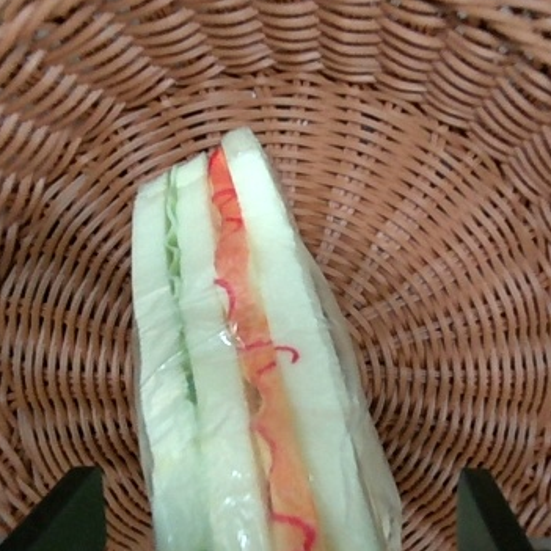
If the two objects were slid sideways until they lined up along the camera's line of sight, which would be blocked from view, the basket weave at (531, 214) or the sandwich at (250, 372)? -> the basket weave
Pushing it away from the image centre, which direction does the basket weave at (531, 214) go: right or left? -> right
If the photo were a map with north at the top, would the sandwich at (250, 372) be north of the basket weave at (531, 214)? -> no
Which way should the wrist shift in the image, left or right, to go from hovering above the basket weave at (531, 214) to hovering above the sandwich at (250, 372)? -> left
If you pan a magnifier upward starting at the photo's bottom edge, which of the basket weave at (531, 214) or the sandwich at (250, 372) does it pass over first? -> the sandwich
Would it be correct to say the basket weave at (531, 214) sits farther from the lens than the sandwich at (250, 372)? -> yes
